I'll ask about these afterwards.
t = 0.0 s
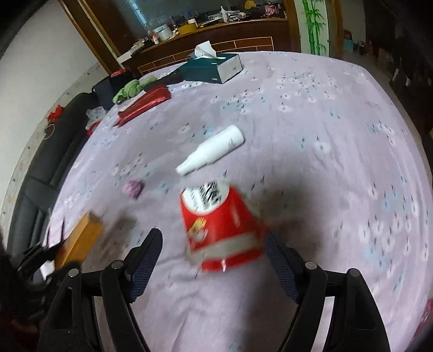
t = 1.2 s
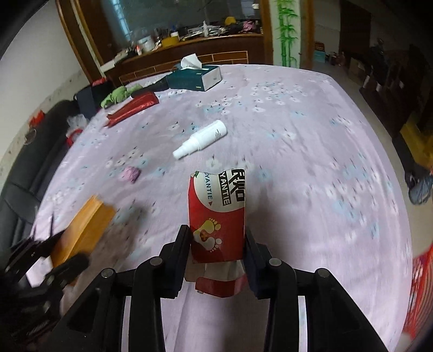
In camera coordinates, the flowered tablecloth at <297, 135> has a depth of 26 cm.
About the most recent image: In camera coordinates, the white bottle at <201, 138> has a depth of 26 cm.
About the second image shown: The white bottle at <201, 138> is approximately 3 cm in width.
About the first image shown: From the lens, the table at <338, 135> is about 19 cm away.
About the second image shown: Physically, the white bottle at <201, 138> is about 10 cm in length.
